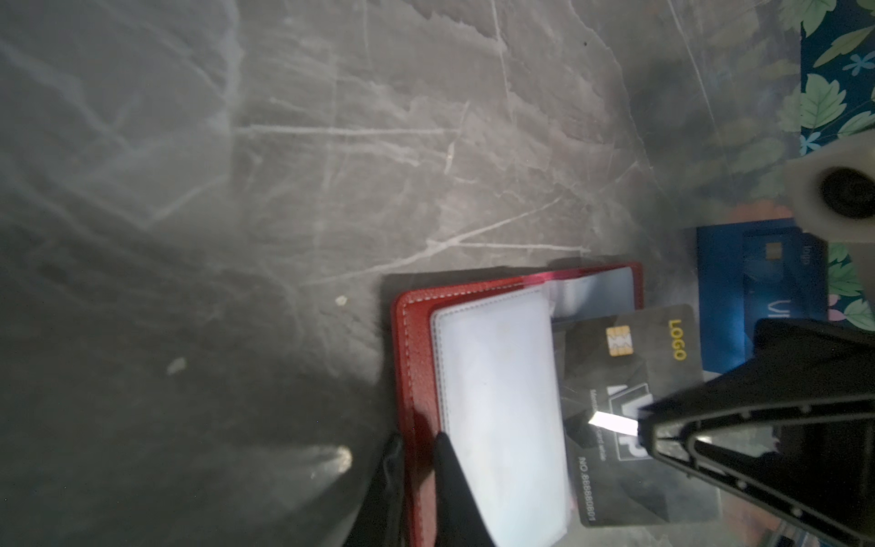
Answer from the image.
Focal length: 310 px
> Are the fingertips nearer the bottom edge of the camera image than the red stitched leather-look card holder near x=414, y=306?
yes
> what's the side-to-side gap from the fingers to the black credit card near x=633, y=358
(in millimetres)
81 mm to the right
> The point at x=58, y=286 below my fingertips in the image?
no
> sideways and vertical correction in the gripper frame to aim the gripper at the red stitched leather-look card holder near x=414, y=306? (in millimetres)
4 mm to the left; 36 mm up
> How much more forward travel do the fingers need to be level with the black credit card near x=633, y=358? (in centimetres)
3.0 cm
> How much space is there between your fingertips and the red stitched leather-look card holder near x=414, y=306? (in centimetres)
4.1 cm
